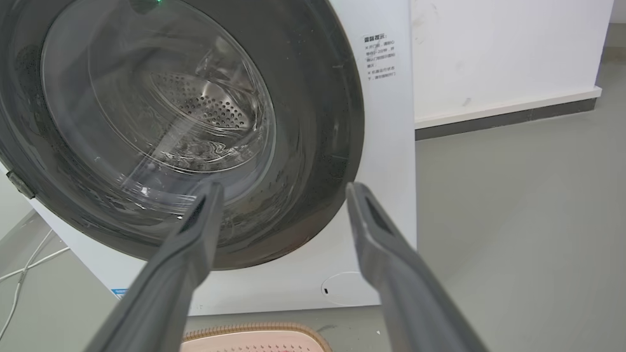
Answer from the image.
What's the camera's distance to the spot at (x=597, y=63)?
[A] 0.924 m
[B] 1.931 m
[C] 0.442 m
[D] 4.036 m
[A] 0.924 m

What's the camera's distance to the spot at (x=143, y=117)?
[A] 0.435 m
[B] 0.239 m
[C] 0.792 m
[A] 0.435 m

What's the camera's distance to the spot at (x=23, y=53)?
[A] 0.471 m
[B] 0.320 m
[B] 0.320 m

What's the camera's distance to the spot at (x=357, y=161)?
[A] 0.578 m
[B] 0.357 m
[B] 0.357 m

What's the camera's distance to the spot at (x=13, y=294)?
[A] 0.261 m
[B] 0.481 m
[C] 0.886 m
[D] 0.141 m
[C] 0.886 m

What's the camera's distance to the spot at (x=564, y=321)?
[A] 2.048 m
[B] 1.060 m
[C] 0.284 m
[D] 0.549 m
[D] 0.549 m

